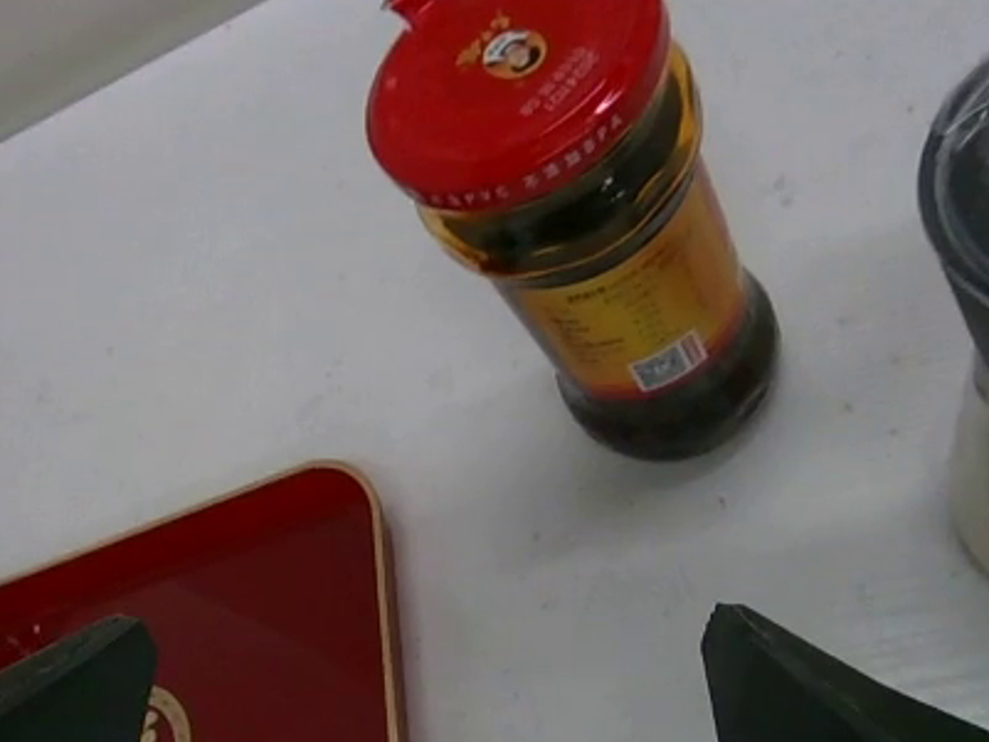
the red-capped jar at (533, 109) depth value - 0.185 metres.
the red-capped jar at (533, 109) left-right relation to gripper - Right.
